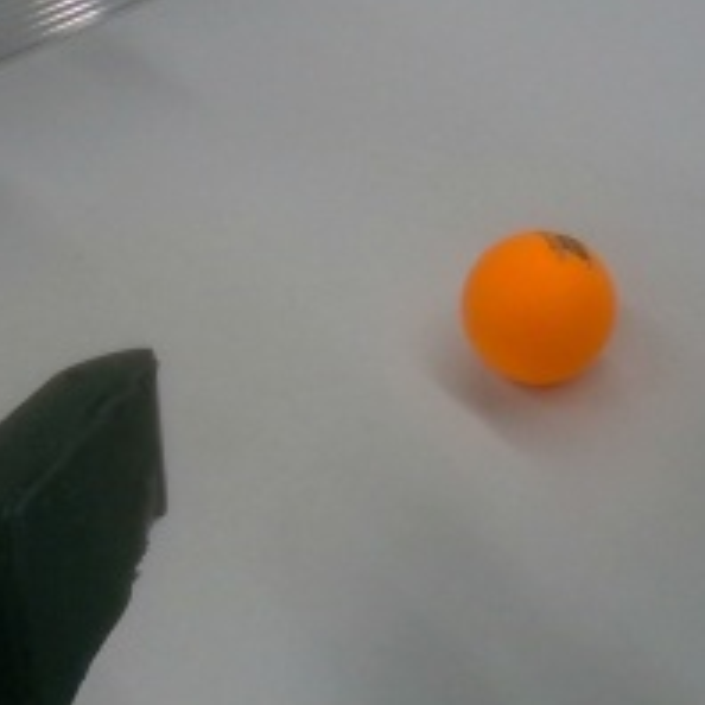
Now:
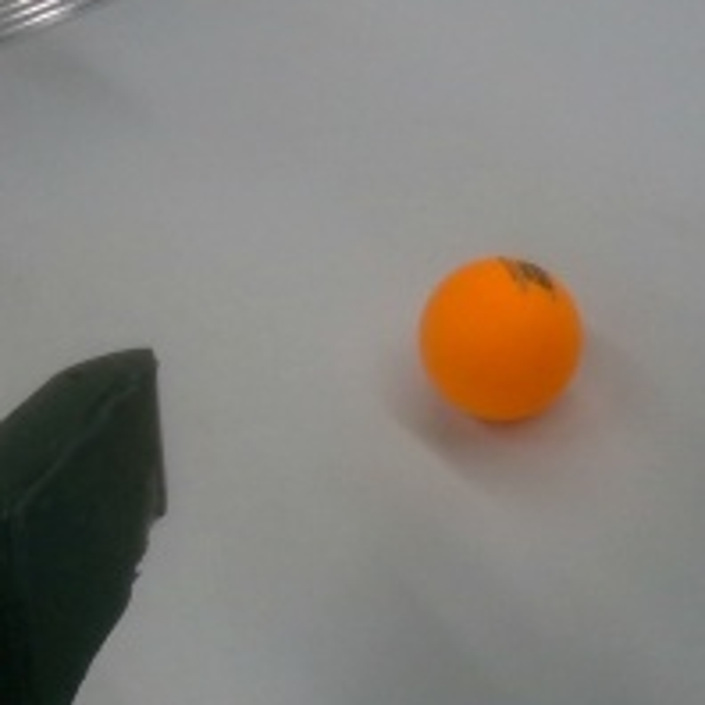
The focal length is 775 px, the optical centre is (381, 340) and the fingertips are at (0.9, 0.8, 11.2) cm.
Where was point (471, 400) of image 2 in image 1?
[510, 366]
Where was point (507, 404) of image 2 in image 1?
[543, 369]
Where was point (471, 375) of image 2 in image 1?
[510, 342]
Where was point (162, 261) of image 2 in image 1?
[213, 243]
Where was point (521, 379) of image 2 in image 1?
[557, 345]
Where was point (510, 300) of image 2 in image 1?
[549, 271]
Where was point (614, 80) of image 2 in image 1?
[643, 66]
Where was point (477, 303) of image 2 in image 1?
[517, 273]
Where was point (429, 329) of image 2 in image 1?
[471, 298]
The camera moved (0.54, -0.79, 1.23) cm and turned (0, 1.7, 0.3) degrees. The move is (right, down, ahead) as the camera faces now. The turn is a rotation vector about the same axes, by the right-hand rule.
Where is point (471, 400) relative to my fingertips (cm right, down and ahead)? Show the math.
In image 1: (510, 366)
Lens distortion: small
Corrected for the turn = (510, 366) rotated by (0, -1.7, -0.3) degrees = (487, 365)
Shift in y = 365 - 400 = -35 px
Pixels from centre = 365 - 340 = 25 px
Depth = (focal length * move down - pixels from centre * move ahead) / shift = (775 * (-0.79) - 25 * 1.23) / (-35) = (-612.25 - 30.75) / (-35) = -643 / (-35) = 18.4 cm
Right of the camera = (x - centre x) * depth / focal length = (471 - 381) * 18.4 / 775 = 2.1 cm
Down from the camera = (y - centre y) * depth / focal length = (400 - 340) * 18.4 / 775 = 1.4 cm
From the fingertips = (right, down, depth) - fingertips = (2.1, 1.4, 18.4) - (0.9, 0.8, 11.2) = (1.2, 0.6, 7.2) cm
Would the fingertips close on that exact spot? no
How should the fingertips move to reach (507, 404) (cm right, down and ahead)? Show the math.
In image 1: (543, 369)
Lens distortion: small
Corrected for the turn = (543, 369) rotated by (0, -1.7, -0.3) degrees = (519, 368)
Shift in y = 368 - 404 = -36 px
Pixels from centre = 368 - 340 = 28 px
Depth = (focal length * move down - pixels from centre * move ahead) / shift = (775 * (-0.79) - 28 * 1.23) / (-36) = (-612.25 - 34.44) / (-36) = -646.69 / (-36) = 18.0 cm
Right of the camera = (x - centre x) * depth / focal length = (507 - 381) * 18.0 / 775 = 2.9 cm
Down from the camera = (y - centre y) * depth / focal length = (404 - 340) * 18.0 / 775 = 1.5 cm
From the fingertips = (right, down, depth) - fingertips = (2.9, 1.5, 18.0) - (0.9, 0.8, 11.2) = (2.0, 0.7, 6.8) cm
Would the fingertips close on that exact spot? no
